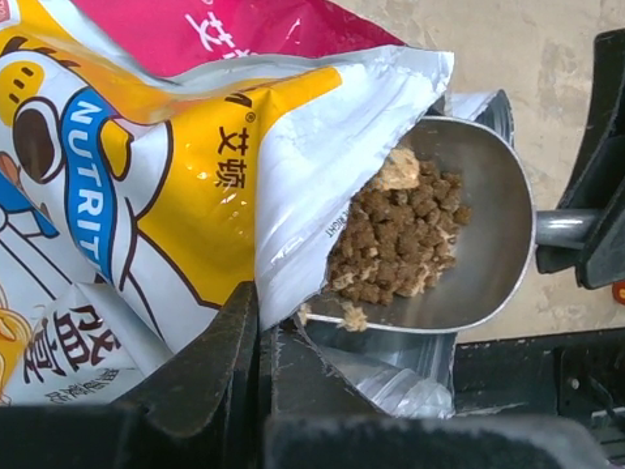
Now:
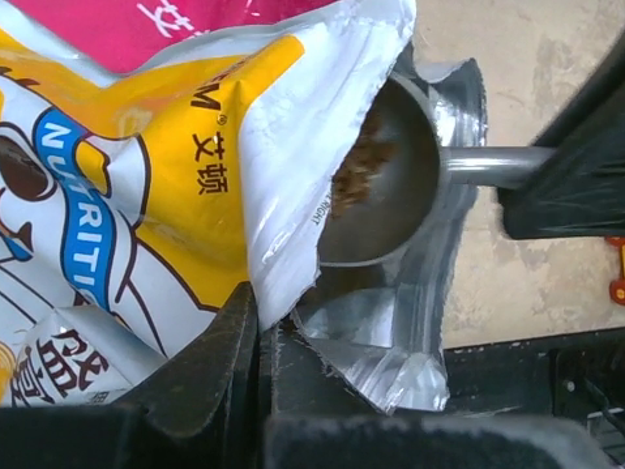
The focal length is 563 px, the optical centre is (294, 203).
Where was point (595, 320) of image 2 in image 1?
[599, 319]
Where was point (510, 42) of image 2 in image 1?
[516, 45]
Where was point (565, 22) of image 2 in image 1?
[569, 27]
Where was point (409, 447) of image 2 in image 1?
on the gripper
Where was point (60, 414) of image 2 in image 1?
on the gripper
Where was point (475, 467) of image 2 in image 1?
on the gripper
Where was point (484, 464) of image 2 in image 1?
on the gripper
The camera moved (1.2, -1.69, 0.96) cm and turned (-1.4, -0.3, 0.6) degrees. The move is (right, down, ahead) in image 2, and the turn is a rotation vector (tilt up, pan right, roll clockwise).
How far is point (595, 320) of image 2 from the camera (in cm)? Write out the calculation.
In image 1: (599, 319)
Lens distortion: small
With the camera's turn undone = (599, 319) rotated by (1.4, 0.3, -0.6) degrees = (603, 302)
Disparity in y = 302 - 320 = -18 px
Pixels from centre = 302 - 203 = 99 px
Depth = (focal length × move down - pixels from centre × move ahead) / disparity = (563 × (-1.69) - 99 × 0.96) / (-18) = (-951.47 - 95.04) / (-18) = -1046.51 / (-18) = 58.1 cm
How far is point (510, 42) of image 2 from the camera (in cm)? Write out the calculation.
In image 1: (516, 45)
Lens distortion: small
With the camera's turn undone = (516, 45) rotated by (1.4, 0.3, -0.6) degrees = (519, 27)
Disparity in y = 27 - 42 = -15 px
Pixels from centre = 27 - 203 = -176 px
Depth = (focal length × move down - pixels from centre × move ahead) / disparity = (563 × (-1.69) - (-176) × 0.96) / (-15) = (-951.47 - (-168.96)) / (-15) = -782.51 / (-15) = 52.2 cm
